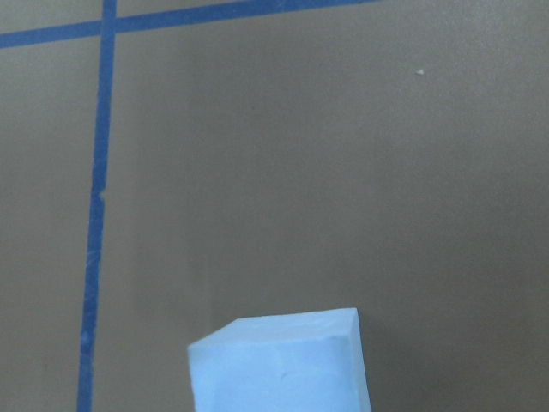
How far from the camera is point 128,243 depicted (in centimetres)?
22.4

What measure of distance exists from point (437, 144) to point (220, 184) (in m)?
0.113

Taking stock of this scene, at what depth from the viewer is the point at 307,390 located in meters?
0.130

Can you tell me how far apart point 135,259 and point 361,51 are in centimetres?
16.6

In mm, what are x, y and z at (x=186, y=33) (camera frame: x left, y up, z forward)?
(51, 99, 229)

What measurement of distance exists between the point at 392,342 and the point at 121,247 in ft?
0.504

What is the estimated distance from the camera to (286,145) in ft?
0.687

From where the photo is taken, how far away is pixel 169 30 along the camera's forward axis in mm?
232

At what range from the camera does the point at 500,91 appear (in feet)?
0.616

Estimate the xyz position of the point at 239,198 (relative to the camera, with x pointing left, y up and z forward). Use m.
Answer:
(0.019, 0.003, 0.212)

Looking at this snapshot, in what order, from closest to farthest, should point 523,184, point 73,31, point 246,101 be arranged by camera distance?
point 523,184 < point 246,101 < point 73,31

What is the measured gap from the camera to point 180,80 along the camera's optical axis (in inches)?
8.93

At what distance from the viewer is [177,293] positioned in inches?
8.47

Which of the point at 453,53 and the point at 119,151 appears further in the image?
the point at 119,151

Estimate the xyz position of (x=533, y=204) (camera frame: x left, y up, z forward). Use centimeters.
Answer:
(-11.9, 0.0, 18.0)

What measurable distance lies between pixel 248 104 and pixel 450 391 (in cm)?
17.4

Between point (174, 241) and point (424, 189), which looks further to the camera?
point (174, 241)

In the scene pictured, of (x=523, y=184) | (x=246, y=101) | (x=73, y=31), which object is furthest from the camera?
(x=73, y=31)

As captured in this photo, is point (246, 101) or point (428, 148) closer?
point (428, 148)

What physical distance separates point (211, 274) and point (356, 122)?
110mm

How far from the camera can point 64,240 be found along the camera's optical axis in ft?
0.767

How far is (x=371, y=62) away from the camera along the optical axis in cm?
20.3

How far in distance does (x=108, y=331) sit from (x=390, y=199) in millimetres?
170
